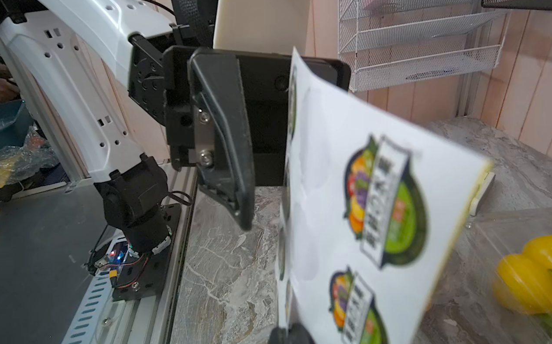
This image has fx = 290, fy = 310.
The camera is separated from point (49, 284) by 18.8 inches.
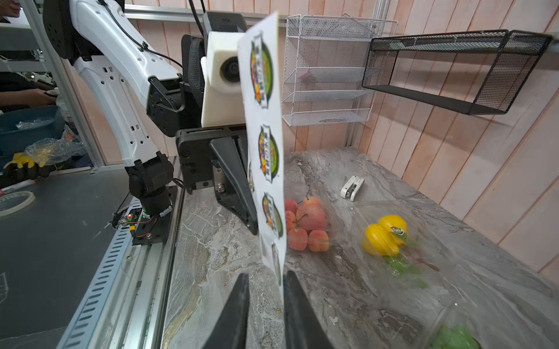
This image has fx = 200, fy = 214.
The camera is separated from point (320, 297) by 13.6 inches.
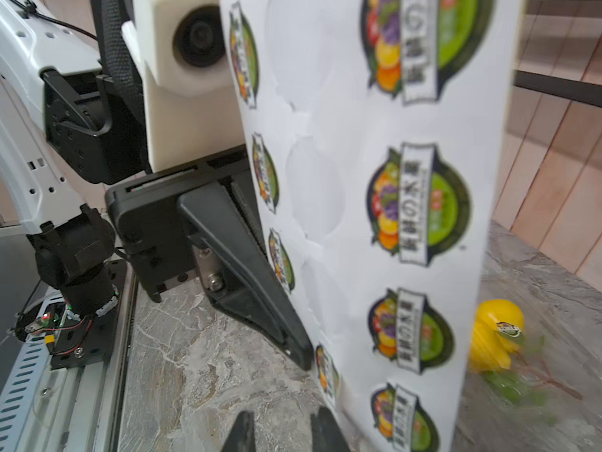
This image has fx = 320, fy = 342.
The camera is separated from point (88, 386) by 14.6 inches.
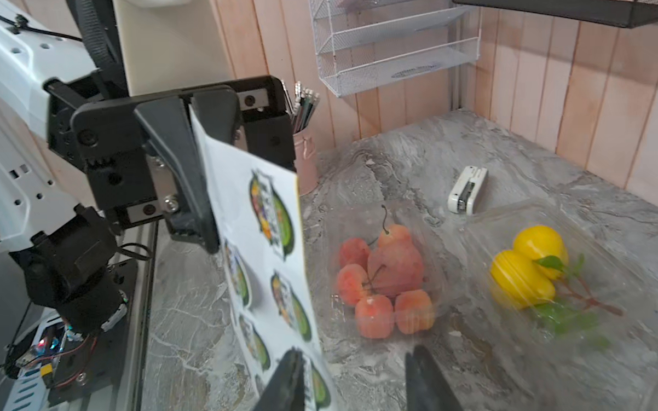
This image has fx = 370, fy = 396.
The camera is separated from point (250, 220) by 4.3 inches.
